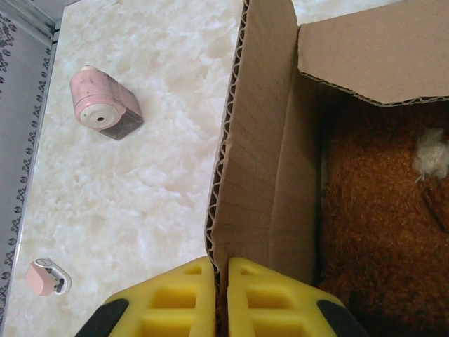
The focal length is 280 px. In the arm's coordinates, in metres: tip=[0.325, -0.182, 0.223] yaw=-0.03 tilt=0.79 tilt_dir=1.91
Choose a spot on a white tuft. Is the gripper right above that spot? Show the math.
White tuft: at (431, 150)
Going straight down, the gripper lands at: (291, 256)
Error right in the picture ≈ 0.116 m
Error up in the picture ≈ 0.079 m
Picture right, in the arm's axes = (cos(yaw), sin(yaw)) = (cos(-0.03), sin(-0.03)) = (1.000, -0.030)
Picture up, in the arm's axes = (-sin(yaw), cos(yaw)) = (0.030, 1.000)
Move = error right × picture right + error up × picture up = 0.116 × (1.000, -0.030) + 0.079 × (0.030, 1.000) = (0.118, 0.076) m
New position = tip + move = (0.325, -0.182) + (0.118, 0.076) = (0.443, -0.106) m
Length of the move = √(0.118² + 0.076²) = 0.140 m
Lined up (within 0.02 m)? 0.140 ≥ 0.02, so no
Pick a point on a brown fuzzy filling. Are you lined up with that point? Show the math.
Brown fuzzy filling: at (379, 218)
Going straight down, the gripper lands at: (291, 256)
Error right in the picture ≈ 0.073 m
Error up in the picture ≈ 0.029 m
Picture right, in the arm's axes = (cos(yaw), sin(yaw)) = (cos(-0.03), sin(-0.03)) = (1.000, -0.030)
Picture up, in the arm's axes = (-sin(yaw), cos(yaw)) = (0.030, 1.000)
Move = error right × picture right + error up × picture up = 0.073 × (1.000, -0.030) + 0.029 × (0.030, 1.000) = (0.074, 0.027) m
New position = tip + move = (0.325, -0.182) + (0.074, 0.027) = (0.399, -0.155) m
Length of the move = √(0.074² + 0.027²) = 0.079 m
Lined up (within 0.02 m)? 0.079 ≥ 0.02, so no
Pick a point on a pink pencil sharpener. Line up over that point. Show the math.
Pink pencil sharpener: at (106, 105)
Going straight down, the gripper lands at: (291, 256)
Error right in the picture ≈ -0.207 m
Error up in the picture ≈ 0.178 m
Picture right, in the arm's axes = (cos(yaw), sin(yaw)) = (cos(-0.03), sin(-0.03)) = (1.000, -0.030)
Picture up, in the arm's axes = (-sin(yaw), cos(yaw)) = (0.030, 1.000)
Move = error right × picture right + error up × picture up = -0.207 × (1.000, -0.030) + 0.178 × (0.030, 1.000) = (-0.202, 0.184) m
New position = tip + move = (0.325, -0.182) + (-0.202, 0.184) = (0.123, 0.002) m
Length of the move = √((-0.202)² + 0.184²) = 0.273 m
Already lined up (within 0.02 m)? 0.273 ≥ 0.02, so no
